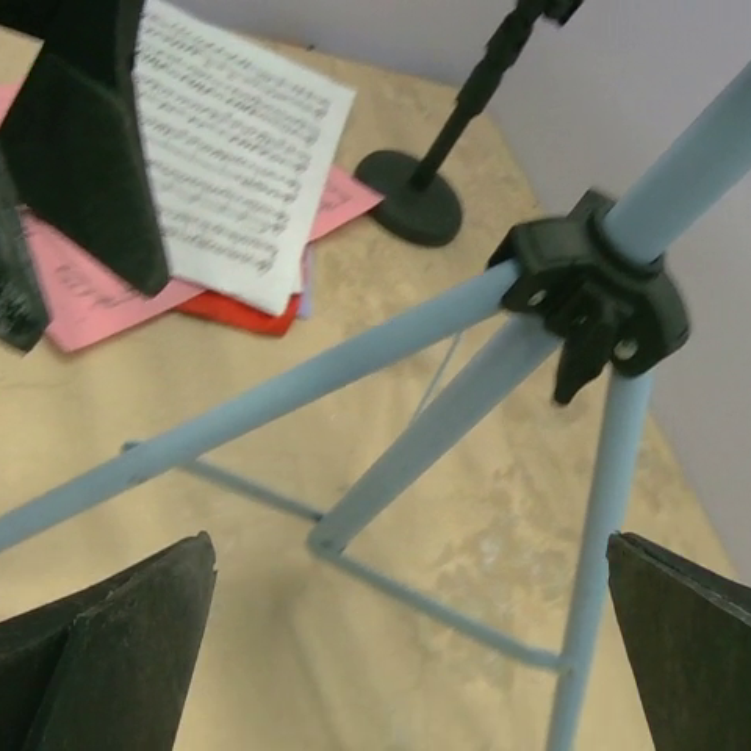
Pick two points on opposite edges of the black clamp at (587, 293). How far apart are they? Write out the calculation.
Actual size ≈ 5.3 cm
Edges: (550, 218), (629, 376)
Apparent size = √((629 - 550)² + (376 - 218)²) = 177 px
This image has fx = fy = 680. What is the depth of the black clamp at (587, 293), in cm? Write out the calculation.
Depth = focal length × actual size / apparent size = 680 × 5.3 / 177 = 20.4 cm
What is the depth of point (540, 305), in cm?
20.1
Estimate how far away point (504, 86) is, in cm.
78.8
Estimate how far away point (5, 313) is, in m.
0.168
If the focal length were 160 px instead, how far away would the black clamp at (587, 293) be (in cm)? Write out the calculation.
Depth = focal length × actual size / apparent size = 160 × 5.3 / 177 = 4.8 cm
